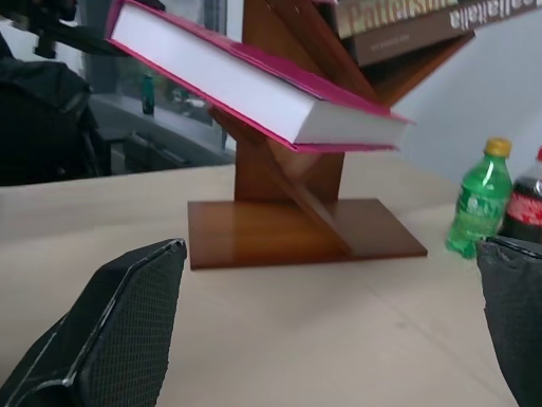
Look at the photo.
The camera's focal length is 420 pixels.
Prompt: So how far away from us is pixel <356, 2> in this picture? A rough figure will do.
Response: 38 cm.

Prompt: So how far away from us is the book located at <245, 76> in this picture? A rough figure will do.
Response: 29 cm.

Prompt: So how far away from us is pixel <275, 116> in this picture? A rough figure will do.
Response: 28 cm.

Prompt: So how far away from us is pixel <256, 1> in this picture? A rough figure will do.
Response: 52 cm.

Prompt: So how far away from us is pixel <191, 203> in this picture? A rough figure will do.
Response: 61 cm.

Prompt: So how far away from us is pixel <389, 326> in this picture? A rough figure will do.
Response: 41 cm.

